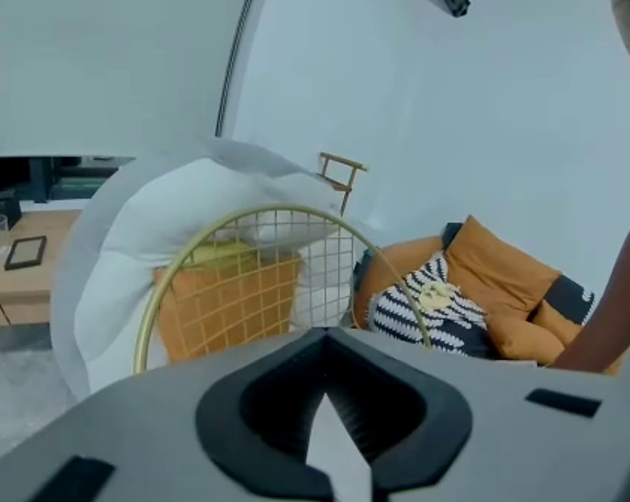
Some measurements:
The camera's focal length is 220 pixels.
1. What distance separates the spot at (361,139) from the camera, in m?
1.32
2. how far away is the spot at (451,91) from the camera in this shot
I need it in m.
1.01
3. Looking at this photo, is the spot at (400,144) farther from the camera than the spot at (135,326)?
Yes.
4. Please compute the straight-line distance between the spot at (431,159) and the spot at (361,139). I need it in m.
0.47
